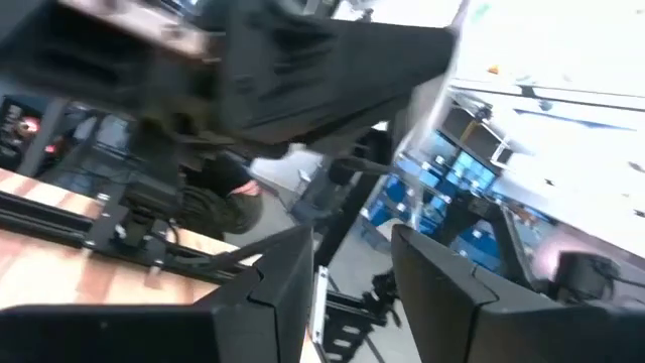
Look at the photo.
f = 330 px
Input: Quick one: the spot at column 355, row 212 nearer the lens than the spot at column 469, row 127?
Output: yes
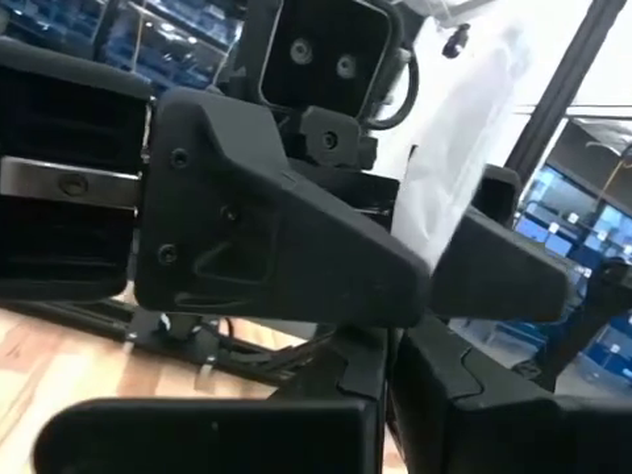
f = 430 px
Input: Quick one: the spot at column 283, row 184 nearer the lens than the spot at column 191, row 40?
Output: yes
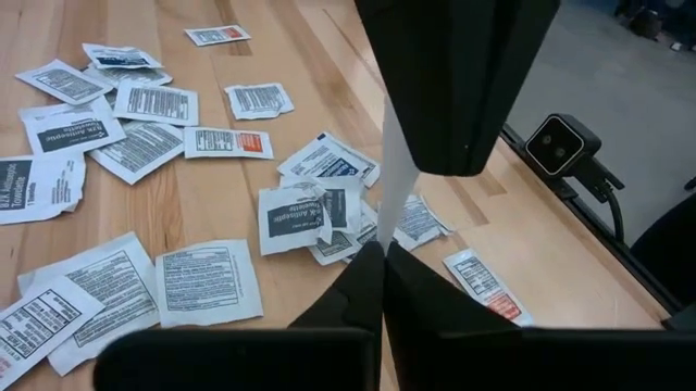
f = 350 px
Input: Quick one: the spot at column 272, row 43 nearer the lens than the spot at column 639, row 43?
Output: yes
